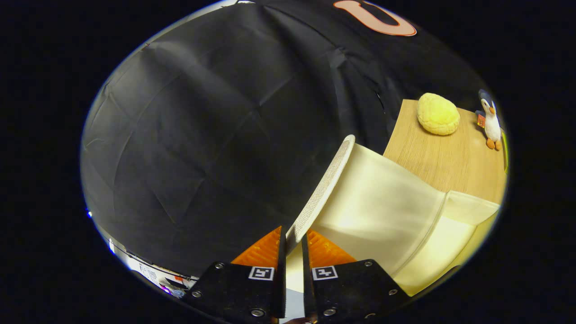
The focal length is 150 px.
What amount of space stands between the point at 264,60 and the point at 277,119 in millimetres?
325

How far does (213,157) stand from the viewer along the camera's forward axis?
19.15 inches

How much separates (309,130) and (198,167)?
1.705 ft

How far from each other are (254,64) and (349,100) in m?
0.555

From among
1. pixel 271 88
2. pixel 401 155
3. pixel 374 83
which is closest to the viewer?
pixel 401 155

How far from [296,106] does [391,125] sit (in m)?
0.671

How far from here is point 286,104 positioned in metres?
0.581

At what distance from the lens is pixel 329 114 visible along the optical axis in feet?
2.413

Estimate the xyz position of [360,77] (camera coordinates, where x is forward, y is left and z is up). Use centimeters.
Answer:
(61.7, -38.3, 58.5)

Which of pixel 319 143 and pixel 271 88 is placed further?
pixel 319 143

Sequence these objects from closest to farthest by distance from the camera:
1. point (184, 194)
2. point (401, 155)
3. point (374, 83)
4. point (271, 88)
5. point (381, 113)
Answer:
point (401, 155), point (184, 194), point (271, 88), point (374, 83), point (381, 113)

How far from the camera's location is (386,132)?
2.787 feet

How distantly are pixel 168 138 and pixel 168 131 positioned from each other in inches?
1.15

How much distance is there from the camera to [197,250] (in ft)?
1.630

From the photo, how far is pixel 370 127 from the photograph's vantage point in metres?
0.850

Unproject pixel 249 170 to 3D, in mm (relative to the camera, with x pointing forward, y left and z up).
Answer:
(578, 171, -11)

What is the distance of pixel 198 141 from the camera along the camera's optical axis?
43.9 cm

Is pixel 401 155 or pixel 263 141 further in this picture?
pixel 263 141

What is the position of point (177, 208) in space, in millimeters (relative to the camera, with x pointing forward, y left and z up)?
(433, 459, -185)

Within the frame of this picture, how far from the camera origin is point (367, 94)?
69.0cm

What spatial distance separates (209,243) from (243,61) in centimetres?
93.5

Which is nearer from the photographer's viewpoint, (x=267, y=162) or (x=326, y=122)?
(x=267, y=162)

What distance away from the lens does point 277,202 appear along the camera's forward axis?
690 millimetres
